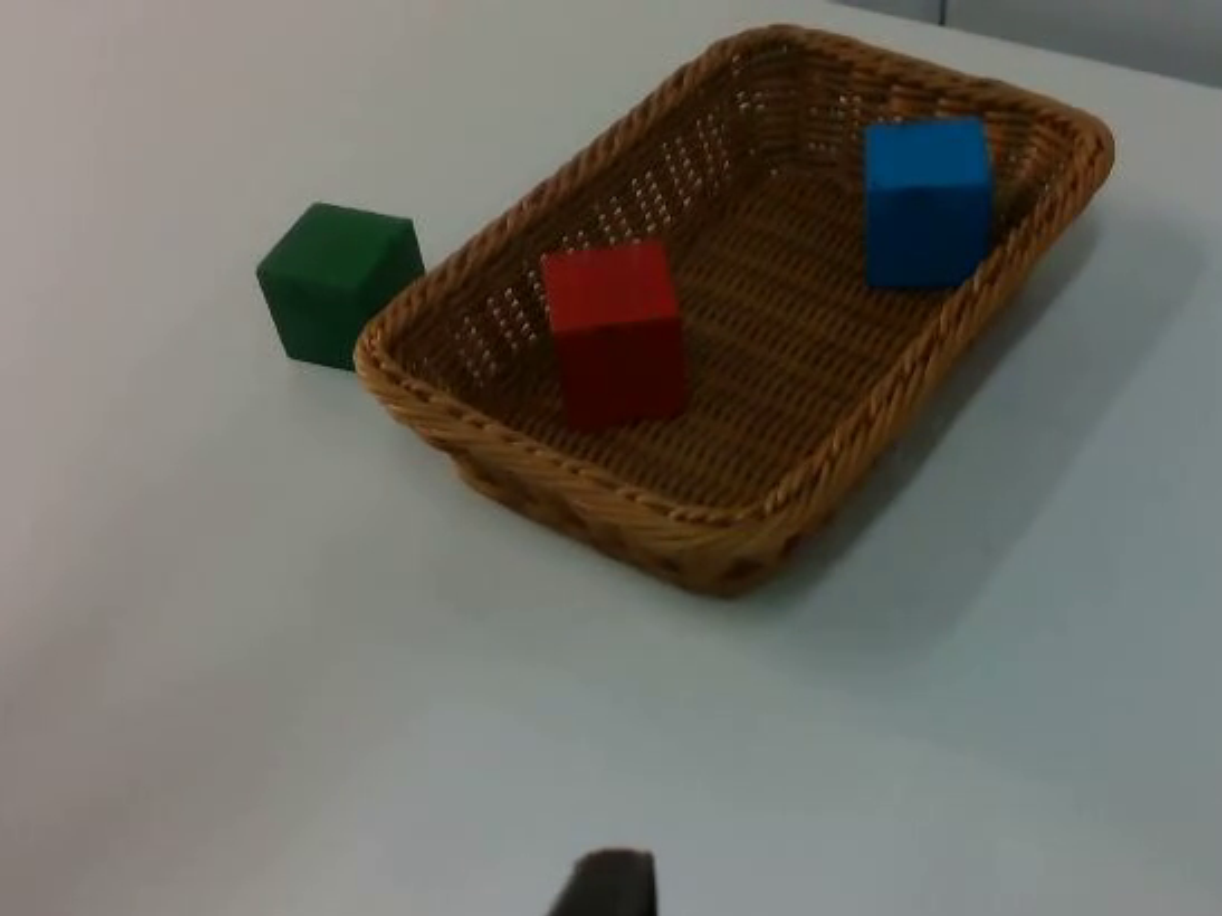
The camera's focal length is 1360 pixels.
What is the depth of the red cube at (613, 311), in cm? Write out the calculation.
Real span: about 6.7 cm
Opposite edges: (603, 249), (632, 419)
Span in pixels = sqrt((632 - 603)^2 + (419 - 249)^2) = 172 px
Distance = focal length * real span / span in pixels = 1360 * 6.7 / 172 = 53.0 cm
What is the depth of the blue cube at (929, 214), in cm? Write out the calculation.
Real span: about 6.8 cm
Opposite edges: (929, 121), (929, 287)
Span in pixels = 287 - 121 = 166 px
Distance = focal length * real span / span in pixels = 1360 * 6.8 / 166 = 55.7 cm
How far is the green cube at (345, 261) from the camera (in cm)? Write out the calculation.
Real span: about 7.0 cm
Opposite edges: (284, 344), (380, 215)
Span in pixels = sqrt((380 - 284)^2 + (344 - 215)^2) = 161 px
Distance = focal length * real span / span in pixels = 1360 * 7.0 / 161 = 59.1 cm
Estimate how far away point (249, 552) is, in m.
0.53
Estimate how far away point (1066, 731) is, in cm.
45.6
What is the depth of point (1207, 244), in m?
0.62
